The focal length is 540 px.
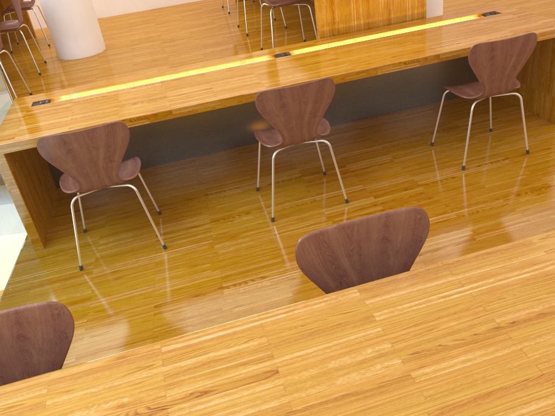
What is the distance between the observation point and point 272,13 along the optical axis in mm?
5475

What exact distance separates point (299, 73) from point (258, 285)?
3.96 feet

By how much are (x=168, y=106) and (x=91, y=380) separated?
5.81 feet

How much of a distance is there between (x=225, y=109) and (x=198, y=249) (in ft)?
3.90

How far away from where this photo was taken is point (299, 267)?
1.46m

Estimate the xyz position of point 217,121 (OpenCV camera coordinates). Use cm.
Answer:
(-39, -56, 356)

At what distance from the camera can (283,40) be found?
451 centimetres

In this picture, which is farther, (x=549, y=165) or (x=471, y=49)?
(x=549, y=165)

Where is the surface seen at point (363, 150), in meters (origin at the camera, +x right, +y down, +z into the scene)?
(0.54, -0.36, 3.40)

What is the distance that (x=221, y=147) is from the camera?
3.65 metres

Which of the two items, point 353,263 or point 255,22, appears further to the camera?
point 255,22

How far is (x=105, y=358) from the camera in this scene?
1278mm

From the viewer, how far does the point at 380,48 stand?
10.3 ft

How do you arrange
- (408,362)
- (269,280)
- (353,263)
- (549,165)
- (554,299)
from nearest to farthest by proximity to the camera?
(408,362) < (554,299) < (353,263) < (269,280) < (549,165)

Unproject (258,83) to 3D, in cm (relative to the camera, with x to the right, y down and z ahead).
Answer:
(-10, -66, 287)

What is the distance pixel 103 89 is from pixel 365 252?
88.0 inches

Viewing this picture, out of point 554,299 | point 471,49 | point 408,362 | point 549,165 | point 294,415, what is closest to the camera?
point 294,415

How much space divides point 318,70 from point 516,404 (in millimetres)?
2219

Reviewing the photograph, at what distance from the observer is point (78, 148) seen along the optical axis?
7.83 ft

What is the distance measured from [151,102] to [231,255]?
912 millimetres

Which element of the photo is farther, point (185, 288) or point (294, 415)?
point (185, 288)

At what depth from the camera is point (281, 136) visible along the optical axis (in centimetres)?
264

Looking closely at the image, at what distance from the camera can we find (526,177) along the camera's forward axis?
2.87 meters
